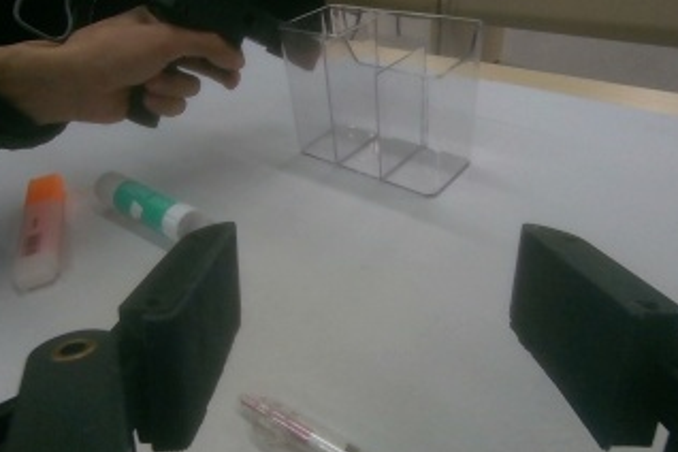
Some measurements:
Query: Which sits further from the lens, the organiser or the pen at (282, 425)?
Result: the organiser
Query: How far is it from the glue stick at (167, 216) over to the pen at (282, 425), in inches?
Result: around 6.1 inches
Query: Hey, how wide's the organiser, in inches?
Result: around 5.2 inches
